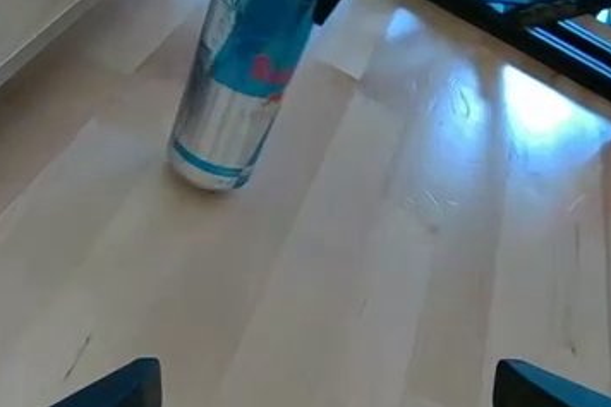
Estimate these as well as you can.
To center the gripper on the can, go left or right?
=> Left.
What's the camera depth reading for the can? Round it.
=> 27 cm.
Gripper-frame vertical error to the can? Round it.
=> Up by 5 cm.
